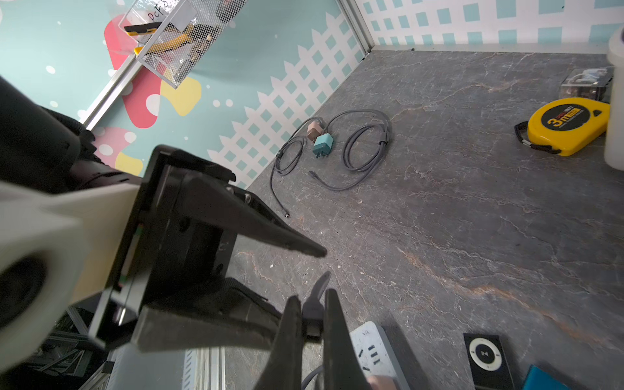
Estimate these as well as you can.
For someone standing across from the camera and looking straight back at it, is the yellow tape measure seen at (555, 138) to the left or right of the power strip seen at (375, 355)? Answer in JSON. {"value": "left"}
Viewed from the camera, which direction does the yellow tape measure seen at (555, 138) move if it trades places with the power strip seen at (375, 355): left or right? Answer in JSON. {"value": "left"}
